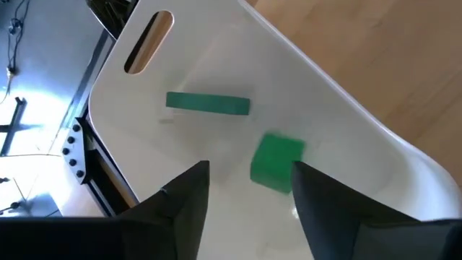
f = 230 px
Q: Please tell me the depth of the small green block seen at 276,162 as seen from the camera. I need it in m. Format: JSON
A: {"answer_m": 0.189}
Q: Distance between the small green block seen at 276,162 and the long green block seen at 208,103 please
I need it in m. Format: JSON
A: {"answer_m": 0.075}
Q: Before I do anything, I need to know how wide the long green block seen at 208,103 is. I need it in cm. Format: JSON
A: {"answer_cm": 1.6}
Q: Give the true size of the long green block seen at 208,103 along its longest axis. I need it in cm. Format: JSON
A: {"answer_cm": 7.5}
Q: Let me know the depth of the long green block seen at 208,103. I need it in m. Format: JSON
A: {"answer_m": 0.198}
